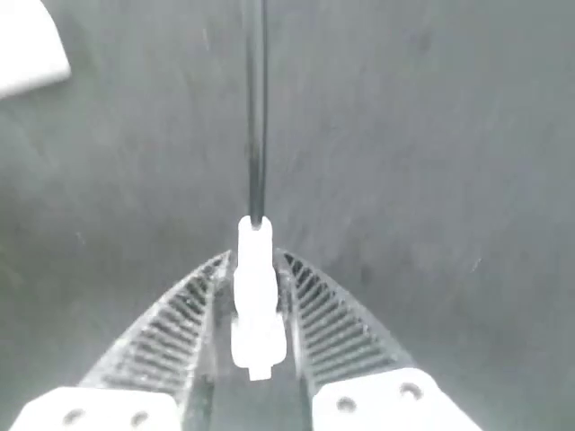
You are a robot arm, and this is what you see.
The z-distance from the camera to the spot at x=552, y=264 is 21 centimeters.
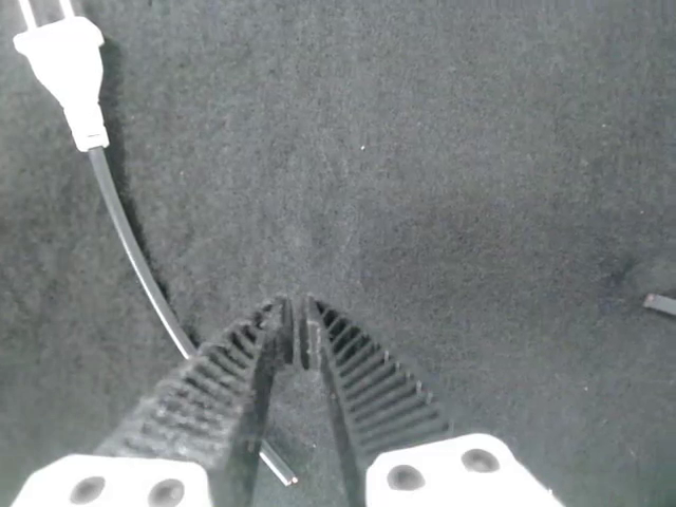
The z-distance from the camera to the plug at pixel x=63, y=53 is 15 centimeters.
